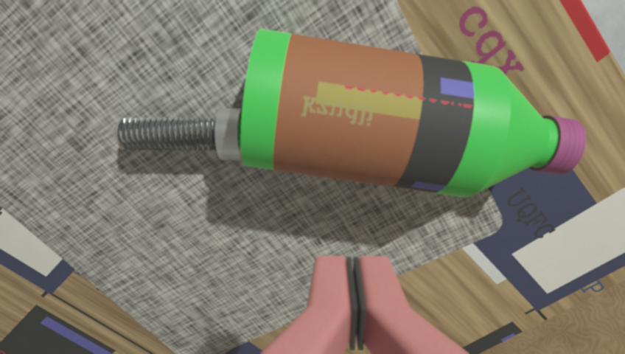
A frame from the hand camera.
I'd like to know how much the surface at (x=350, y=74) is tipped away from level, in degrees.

47 degrees

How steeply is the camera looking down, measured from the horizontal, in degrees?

62 degrees

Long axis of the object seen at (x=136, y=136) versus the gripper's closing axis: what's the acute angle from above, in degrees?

0 degrees

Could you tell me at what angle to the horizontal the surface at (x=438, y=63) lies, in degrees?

76 degrees

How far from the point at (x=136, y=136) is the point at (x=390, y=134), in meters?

0.15 m

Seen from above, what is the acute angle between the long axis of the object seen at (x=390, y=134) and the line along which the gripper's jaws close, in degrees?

9 degrees

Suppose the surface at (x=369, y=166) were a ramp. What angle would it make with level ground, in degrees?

23 degrees

